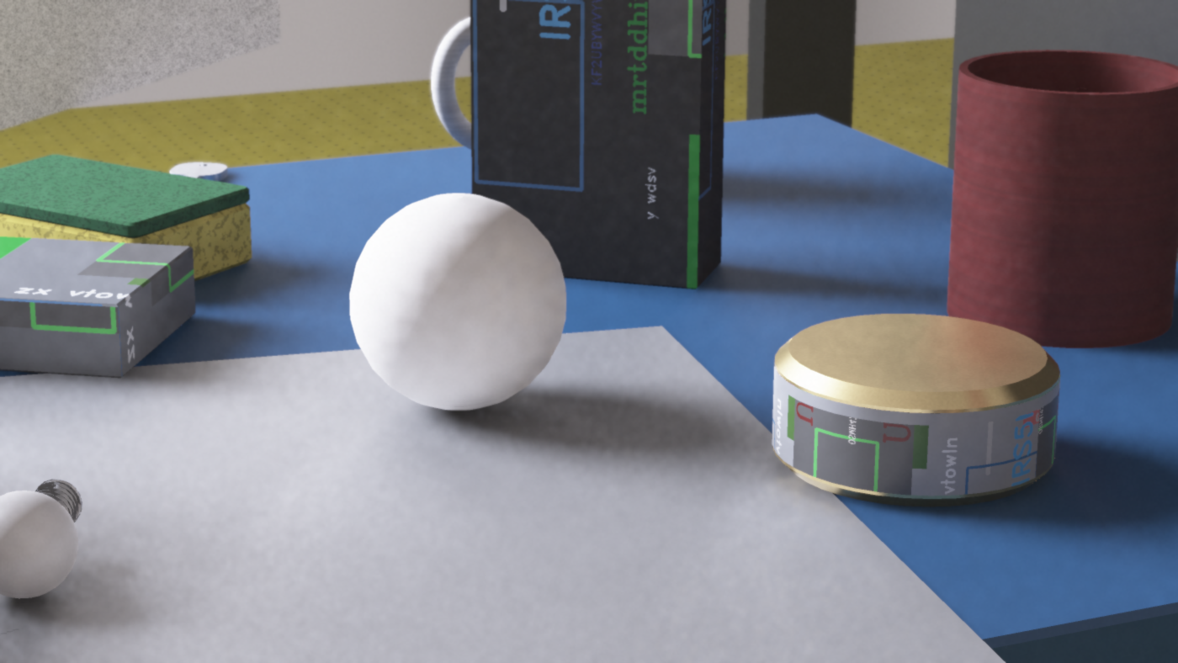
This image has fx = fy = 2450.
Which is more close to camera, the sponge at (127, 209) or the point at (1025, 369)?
the point at (1025, 369)

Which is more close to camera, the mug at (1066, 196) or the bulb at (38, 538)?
the bulb

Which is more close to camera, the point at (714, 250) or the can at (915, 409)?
the can at (915, 409)

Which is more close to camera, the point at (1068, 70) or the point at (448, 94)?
the point at (1068, 70)

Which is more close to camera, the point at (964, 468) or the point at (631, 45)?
the point at (964, 468)

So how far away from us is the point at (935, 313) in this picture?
around 895 mm

